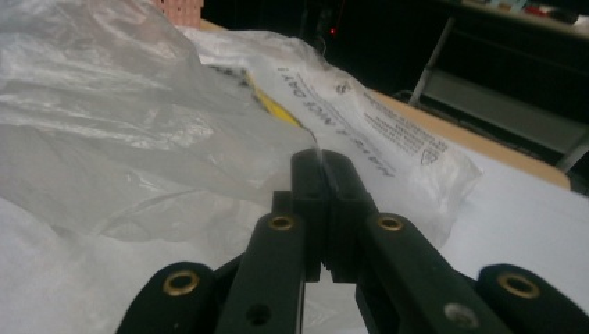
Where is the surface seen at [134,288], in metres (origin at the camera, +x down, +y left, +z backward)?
(0.076, 0.100, -0.188)

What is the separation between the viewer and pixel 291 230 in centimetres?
7.0

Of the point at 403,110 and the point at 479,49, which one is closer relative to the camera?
the point at 403,110

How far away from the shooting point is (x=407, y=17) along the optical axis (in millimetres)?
1566

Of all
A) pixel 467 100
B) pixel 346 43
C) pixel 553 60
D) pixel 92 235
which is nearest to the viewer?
pixel 92 235

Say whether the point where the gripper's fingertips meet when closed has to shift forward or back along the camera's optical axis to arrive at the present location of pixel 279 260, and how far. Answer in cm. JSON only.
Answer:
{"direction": "back", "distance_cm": 5.2}

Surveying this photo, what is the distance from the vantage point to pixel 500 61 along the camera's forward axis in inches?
54.82

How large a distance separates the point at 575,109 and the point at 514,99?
22.7 centimetres

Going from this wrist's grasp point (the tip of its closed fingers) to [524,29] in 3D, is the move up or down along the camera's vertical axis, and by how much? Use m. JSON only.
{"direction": "up", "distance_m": 0.404}

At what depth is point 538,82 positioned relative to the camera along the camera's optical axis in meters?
1.356

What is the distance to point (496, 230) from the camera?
28.7 centimetres

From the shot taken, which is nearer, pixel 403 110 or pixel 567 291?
pixel 567 291

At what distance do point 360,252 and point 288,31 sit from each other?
1698mm

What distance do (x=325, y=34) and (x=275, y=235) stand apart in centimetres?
210.3

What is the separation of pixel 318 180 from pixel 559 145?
1798 millimetres

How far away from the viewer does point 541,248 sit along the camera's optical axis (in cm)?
27.8

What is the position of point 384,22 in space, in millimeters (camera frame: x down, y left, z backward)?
(-811, -508, -1696)

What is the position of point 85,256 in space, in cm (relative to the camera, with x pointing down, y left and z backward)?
(6.0, 13.9, -19.9)

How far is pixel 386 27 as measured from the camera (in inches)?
66.44

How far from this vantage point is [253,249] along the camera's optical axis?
64 mm

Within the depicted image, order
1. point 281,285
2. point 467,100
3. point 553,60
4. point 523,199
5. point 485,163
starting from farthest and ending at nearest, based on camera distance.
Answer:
point 467,100, point 553,60, point 485,163, point 523,199, point 281,285

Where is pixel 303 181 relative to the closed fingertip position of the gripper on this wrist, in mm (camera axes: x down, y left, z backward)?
(-2, 6, 21)

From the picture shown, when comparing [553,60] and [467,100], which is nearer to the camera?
[553,60]

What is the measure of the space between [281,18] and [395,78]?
727 mm

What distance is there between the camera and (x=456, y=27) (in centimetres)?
140.5

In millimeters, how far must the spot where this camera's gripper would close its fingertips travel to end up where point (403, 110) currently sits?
423
